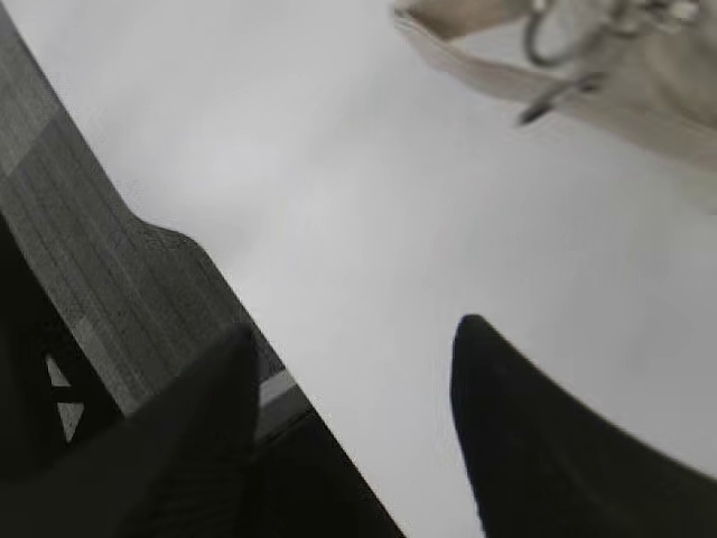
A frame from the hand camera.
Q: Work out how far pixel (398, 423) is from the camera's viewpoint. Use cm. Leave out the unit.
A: 22.6
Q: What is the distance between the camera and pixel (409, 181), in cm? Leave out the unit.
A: 23.8
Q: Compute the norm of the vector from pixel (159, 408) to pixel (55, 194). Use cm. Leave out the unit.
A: 151.3
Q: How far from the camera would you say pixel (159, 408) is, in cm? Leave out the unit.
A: 8.4
